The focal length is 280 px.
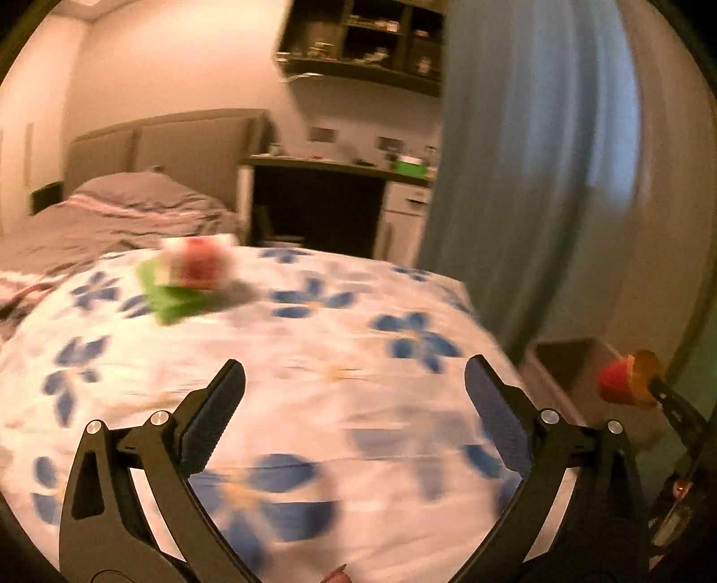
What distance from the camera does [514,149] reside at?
0.65m

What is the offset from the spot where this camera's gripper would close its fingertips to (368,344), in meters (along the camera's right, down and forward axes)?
(0.012, 0.020, 0.120)

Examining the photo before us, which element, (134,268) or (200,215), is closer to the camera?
(134,268)

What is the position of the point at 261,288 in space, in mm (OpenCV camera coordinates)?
(-115, 3, 325)

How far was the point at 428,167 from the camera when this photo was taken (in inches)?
58.40

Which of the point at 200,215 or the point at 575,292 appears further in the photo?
the point at 200,215

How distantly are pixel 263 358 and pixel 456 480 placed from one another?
6.98 inches

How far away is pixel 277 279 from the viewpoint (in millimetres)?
349

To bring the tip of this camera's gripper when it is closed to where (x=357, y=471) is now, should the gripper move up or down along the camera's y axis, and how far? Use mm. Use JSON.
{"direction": "down", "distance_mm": 81}

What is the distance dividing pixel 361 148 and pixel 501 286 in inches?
53.76

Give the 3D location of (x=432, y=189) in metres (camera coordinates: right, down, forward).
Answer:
(0.370, -0.465, 1.218)

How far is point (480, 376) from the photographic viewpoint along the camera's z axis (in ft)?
0.31

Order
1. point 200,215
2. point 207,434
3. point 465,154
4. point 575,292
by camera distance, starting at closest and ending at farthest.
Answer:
point 207,434, point 575,292, point 465,154, point 200,215

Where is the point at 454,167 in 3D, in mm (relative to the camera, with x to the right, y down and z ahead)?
(420, -504, 1027)

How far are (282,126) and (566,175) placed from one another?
1.63m

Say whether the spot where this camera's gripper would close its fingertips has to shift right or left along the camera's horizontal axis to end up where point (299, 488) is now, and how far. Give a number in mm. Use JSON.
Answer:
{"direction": "left", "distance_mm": 32}

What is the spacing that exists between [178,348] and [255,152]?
1501 mm

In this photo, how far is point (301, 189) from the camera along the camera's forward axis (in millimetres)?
1471

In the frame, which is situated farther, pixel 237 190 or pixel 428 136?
pixel 428 136

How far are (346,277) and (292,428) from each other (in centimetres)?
25.0

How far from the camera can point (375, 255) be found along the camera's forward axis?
141.3cm

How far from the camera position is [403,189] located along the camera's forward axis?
4.115 ft

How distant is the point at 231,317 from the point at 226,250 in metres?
0.07

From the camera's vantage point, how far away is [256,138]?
1.37m

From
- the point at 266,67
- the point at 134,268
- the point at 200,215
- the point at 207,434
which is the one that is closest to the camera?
the point at 207,434

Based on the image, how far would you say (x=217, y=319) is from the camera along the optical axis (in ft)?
0.83

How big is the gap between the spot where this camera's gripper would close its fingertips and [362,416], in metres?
0.07
